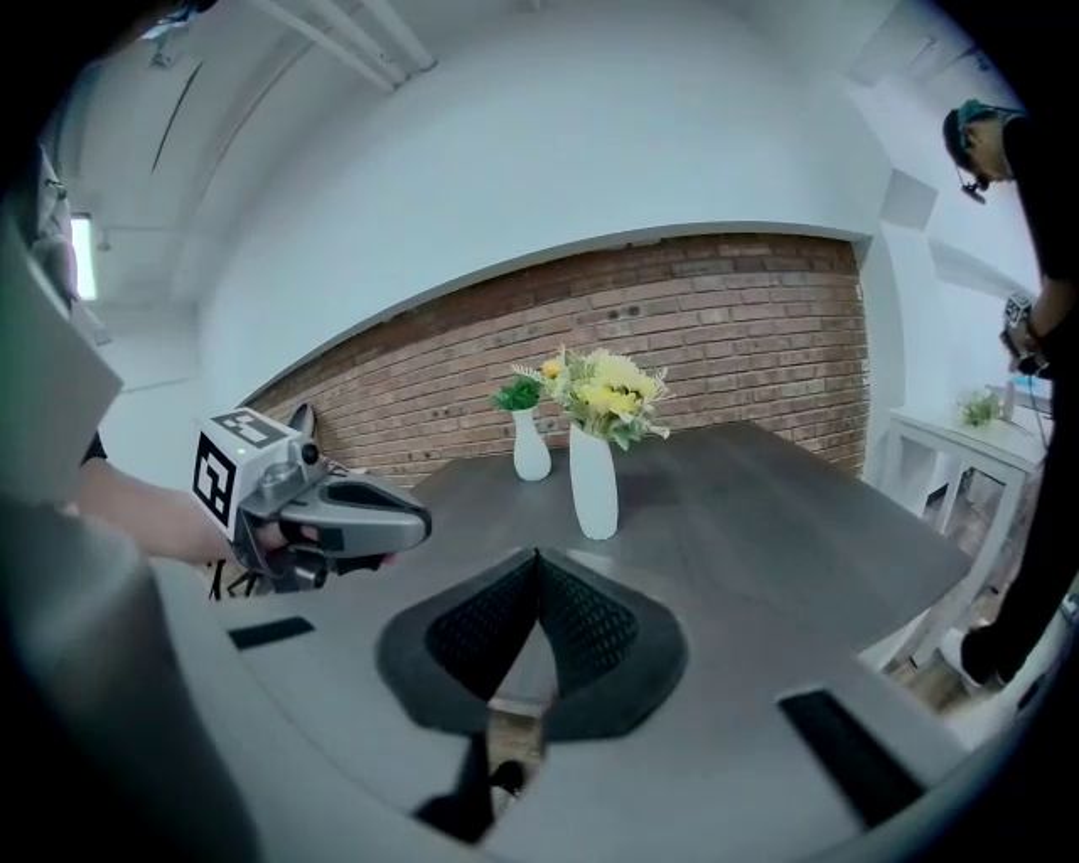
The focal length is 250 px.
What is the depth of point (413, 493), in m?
0.776
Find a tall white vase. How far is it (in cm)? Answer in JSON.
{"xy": [590, 484], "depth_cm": 39.7}
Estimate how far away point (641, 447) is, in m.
0.791
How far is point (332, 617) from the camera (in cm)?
28.4
